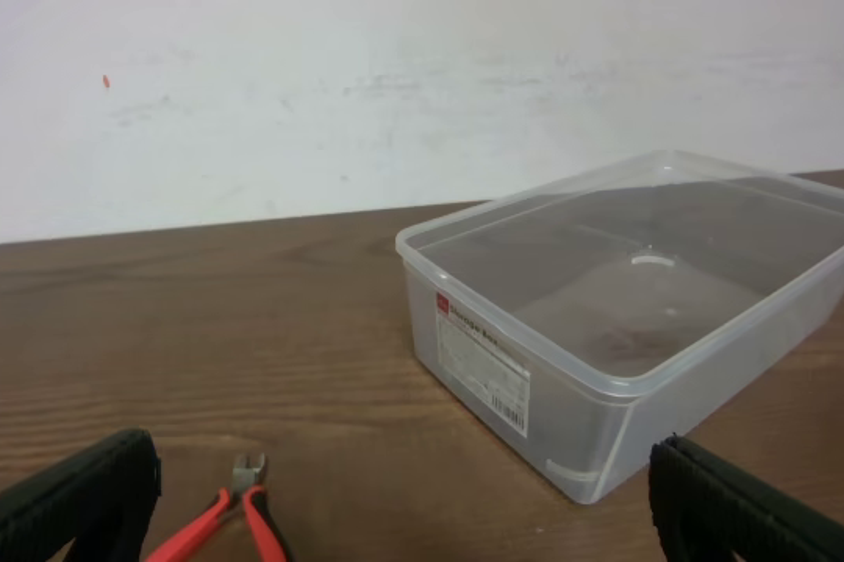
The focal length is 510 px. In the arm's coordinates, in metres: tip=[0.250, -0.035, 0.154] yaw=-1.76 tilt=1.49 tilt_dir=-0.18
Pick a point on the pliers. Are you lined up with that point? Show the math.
Pliers: at (247, 490)
Going straight down, the gripper lands: below the image
Gap right in the image ≈ -0.090 m
Gap up in the image ≈ 0.113 m
Image right, in the arm's axes = (cos(yaw), sin(yaw)) = (cos(-1.76), sin(-1.76)) = (-0.188, -0.982)
Image up, in the arm's axes = (-sin(yaw), cos(yaw)) = (0.982, -0.188)
Move = gap right × image right + gap up × image up = -0.090 × (-0.188, -0.982) + 0.113 × (0.982, -0.188) = (0.128, 0.067) m
New position = tip + move = (0.250, -0.035) + (0.128, 0.067) = (0.378, 0.032) m
Distance to move = √(0.128² + 0.067²) = 0.144 m
Lined up (within 0.02 m)? 0.144 ≥ 0.02, so no
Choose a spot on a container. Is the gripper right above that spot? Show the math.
Container: at (622, 288)
Going straight down, the gripper lands: below the image
Gap right in the image ≈ 0.188 m
Gap up in the image ≈ 0.322 m
Image right, in the arm's axes = (cos(yaw), sin(yaw)) = (cos(-1.76), sin(-1.76)) = (-0.188, -0.982)
Image up, in the arm's axes = (-sin(yaw), cos(yaw)) = (0.982, -0.188)
Move = gap right × image right + gap up × image up = 0.188 × (-0.188, -0.982) + 0.322 × (0.982, -0.188) = (0.281, -0.245) m
New position = tip + move = (0.250, -0.035) + (0.281, -0.245) = (0.531, -0.280) m
Distance to move = √(0.281² + (-0.245)²) = 0.373 m
Lined up (within 0.02 m)? 0.373 ≥ 0.02, so no
